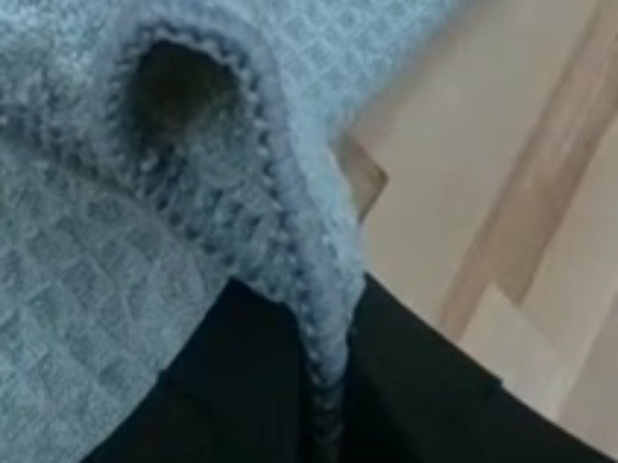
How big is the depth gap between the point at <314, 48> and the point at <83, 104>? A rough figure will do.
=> 11 cm
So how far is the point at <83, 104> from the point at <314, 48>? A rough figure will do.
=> 12 cm
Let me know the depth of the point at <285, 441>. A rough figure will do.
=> 7 cm
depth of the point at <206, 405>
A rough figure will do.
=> 7 cm
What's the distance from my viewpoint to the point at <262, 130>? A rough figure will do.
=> 10 cm
